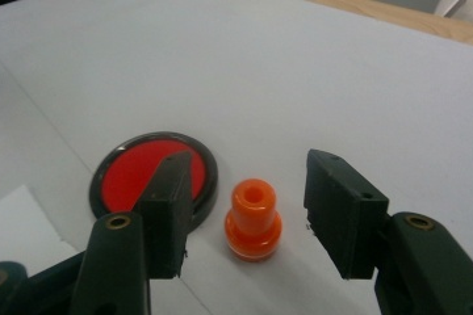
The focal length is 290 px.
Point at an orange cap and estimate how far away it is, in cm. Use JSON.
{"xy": [252, 221], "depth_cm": 11.3}
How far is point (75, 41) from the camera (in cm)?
29.5
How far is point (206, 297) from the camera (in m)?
0.123
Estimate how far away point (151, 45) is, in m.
0.280
